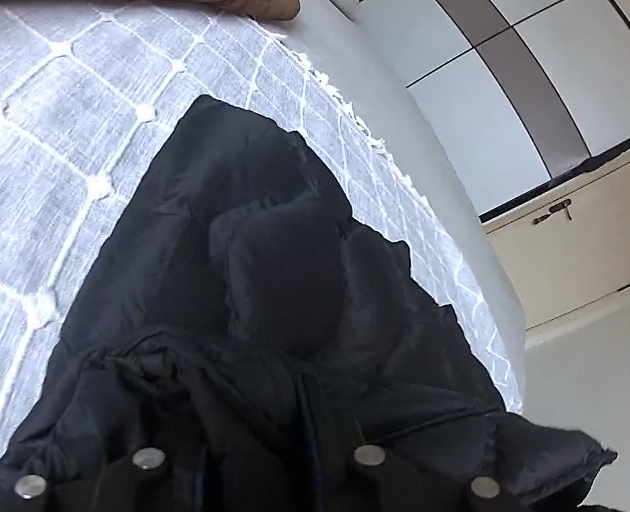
Query: From where this photo was taken, how far away is the point at <198, 219> (cm)? Digits only.
Result: 15
Query: Tell me if the point at <473, 147> is beyond 100 cm from the camera. (Y/N)
Result: Y.
Query: Is the point at <485, 266> less than 200 cm away from where the picture was taken? (Y/N)
Result: Y.
